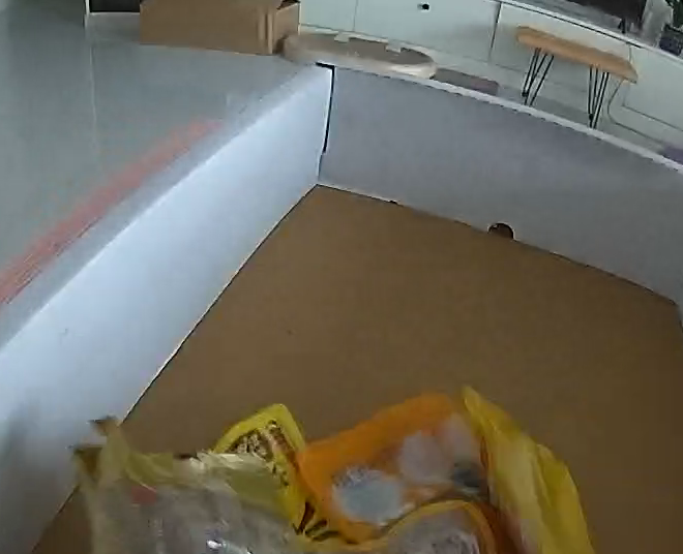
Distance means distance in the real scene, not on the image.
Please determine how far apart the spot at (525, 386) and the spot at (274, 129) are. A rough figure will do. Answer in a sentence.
The spot at (525, 386) and the spot at (274, 129) sit about 21 cm from each other.
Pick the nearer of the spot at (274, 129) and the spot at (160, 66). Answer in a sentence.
In the comparison between the spot at (274, 129) and the spot at (160, 66), the closer to the camera is the spot at (274, 129).
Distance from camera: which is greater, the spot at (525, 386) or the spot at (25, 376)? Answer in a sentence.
Comparing the spot at (25, 376) and the spot at (525, 386), the more distant object is the spot at (525, 386).
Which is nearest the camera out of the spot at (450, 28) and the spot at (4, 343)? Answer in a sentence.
Checking the spot at (450, 28) against the spot at (4, 343), the one with less depth is the spot at (4, 343).
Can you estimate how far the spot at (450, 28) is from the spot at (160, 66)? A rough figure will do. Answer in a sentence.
The Euclidean distance from the spot at (160, 66) to the spot at (450, 28) measures 120 cm.
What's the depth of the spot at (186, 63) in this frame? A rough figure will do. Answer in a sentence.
The camera is separated from the spot at (186, 63) by 251 cm.
